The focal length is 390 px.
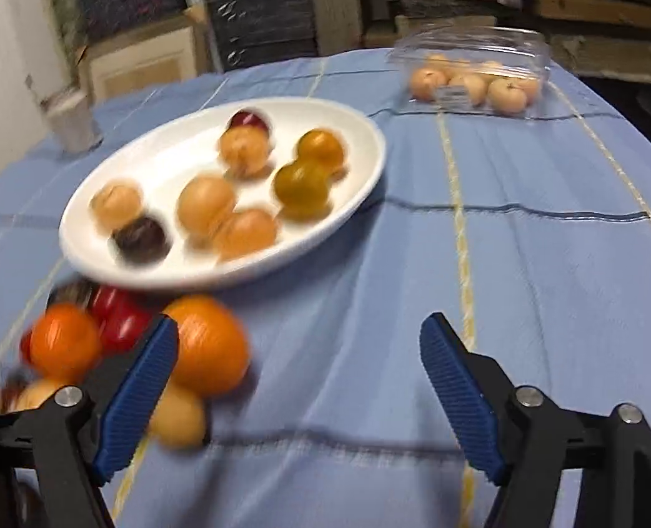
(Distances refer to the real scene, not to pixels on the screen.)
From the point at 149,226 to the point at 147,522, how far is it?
17.9 cm

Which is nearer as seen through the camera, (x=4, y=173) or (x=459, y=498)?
(x=459, y=498)

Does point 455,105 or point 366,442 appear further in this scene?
point 455,105

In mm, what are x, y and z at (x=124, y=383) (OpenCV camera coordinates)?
(-46, 29, 77)

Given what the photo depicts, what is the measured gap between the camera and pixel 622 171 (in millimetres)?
248

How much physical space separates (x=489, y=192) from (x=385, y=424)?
0.604 ft

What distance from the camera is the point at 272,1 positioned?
1.11 meters

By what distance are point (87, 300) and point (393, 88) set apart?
405mm

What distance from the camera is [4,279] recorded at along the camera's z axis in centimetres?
26.5

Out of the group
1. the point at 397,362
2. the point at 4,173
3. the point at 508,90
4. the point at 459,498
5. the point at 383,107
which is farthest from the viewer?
the point at 4,173

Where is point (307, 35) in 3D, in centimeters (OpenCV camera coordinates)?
(-5.6, -80.9, 119.6)

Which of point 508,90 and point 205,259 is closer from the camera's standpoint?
point 205,259

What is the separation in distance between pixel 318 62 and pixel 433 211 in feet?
1.36

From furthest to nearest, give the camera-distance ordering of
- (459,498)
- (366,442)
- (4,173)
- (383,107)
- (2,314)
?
1. (4,173)
2. (383,107)
3. (2,314)
4. (366,442)
5. (459,498)

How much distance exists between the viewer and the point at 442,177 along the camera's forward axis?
28.2 centimetres

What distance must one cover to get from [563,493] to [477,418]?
9.9 centimetres

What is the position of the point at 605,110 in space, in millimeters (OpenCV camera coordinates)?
(321, -158, 321)

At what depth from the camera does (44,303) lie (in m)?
0.24

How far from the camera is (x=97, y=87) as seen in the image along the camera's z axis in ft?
4.18

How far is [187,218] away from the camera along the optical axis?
0.720 ft

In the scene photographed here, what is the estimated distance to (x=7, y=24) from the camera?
0.88 m

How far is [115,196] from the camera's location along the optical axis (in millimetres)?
259

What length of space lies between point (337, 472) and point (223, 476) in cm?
4.9
